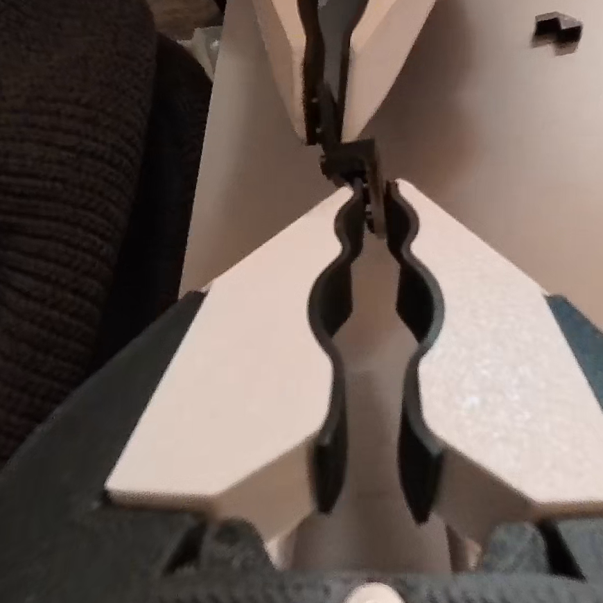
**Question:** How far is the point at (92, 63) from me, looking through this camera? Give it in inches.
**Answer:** 8.4 in.

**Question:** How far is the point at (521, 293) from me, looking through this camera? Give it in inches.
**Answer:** 3.6 in.

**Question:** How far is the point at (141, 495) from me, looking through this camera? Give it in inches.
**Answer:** 2.8 in.

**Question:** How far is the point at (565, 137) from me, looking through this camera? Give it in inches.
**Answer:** 7.3 in.

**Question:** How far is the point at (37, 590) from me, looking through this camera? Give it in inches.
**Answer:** 2.5 in.

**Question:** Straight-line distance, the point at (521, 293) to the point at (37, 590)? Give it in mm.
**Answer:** 75 mm.

